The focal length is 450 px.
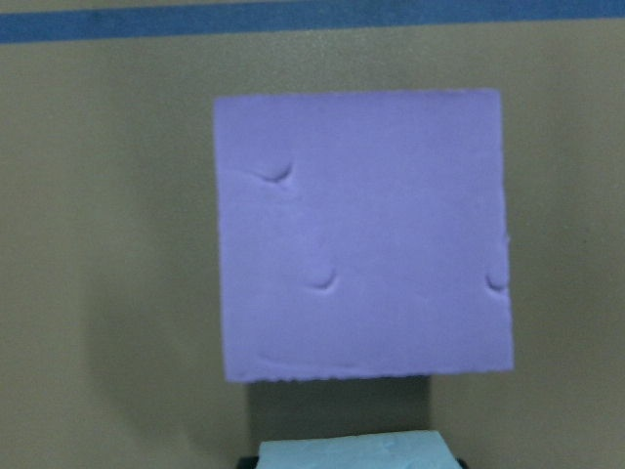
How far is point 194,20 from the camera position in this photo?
153mm

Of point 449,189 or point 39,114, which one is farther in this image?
point 39,114

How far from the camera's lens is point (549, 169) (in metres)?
0.15

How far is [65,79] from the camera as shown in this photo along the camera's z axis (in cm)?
15.2

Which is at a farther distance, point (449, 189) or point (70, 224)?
point (70, 224)

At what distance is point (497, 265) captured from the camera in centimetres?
9.4

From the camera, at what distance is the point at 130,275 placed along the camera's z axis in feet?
0.50

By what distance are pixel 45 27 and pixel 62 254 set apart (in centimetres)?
7.7

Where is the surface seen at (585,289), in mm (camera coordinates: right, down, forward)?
(94, 19, 155)

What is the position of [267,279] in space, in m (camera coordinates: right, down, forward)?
(-0.009, 0.009, 0.094)

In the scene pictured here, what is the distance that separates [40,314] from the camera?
152 millimetres

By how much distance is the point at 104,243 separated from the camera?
152mm

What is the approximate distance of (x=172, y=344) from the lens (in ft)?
0.50

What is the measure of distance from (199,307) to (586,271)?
133 millimetres

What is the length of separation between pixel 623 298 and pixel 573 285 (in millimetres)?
18

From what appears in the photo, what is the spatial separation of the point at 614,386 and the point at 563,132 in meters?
0.09

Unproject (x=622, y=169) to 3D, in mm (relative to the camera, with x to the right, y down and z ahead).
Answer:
(107, -22, 156)

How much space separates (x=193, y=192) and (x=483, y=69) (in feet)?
0.35

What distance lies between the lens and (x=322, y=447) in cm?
14.7

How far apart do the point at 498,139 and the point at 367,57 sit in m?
0.07

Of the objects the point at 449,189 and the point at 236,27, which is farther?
the point at 236,27
